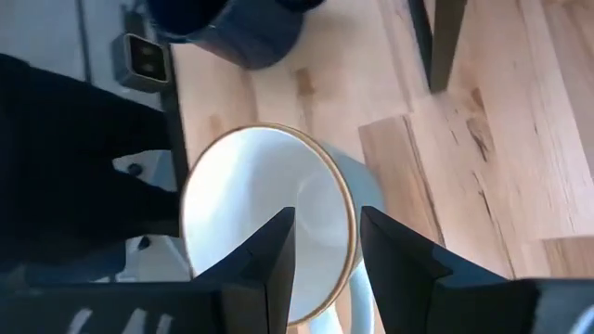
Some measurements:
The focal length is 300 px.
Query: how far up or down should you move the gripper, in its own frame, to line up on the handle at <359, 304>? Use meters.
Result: It's 0.124m down in the gripper's frame.
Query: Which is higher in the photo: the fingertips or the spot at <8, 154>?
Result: In the photo, the spot at <8, 154> appears higher than the fingertips.
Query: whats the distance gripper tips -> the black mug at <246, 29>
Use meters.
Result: 0.163m in a straight line.
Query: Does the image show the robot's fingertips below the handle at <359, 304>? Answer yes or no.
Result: No.
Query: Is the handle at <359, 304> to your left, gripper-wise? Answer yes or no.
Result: no
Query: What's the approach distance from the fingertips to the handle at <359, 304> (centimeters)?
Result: Close to 8.4cm.
